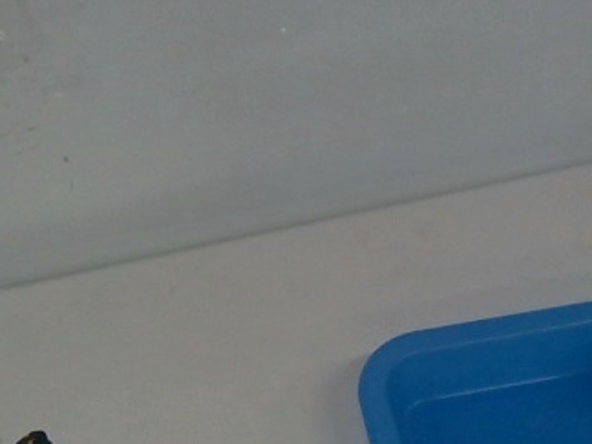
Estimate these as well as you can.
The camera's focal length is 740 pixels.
The distance from the camera to point (499, 222) exceeds that to the box at (386, 379) by 124mm.
The distance from the camera to point (161, 169) exceeds that to point (375, 337) by 64mm.
The range from the camera to point (304, 57) is 455mm.
In this image, the depth of point (243, 132) is roughly 468mm.
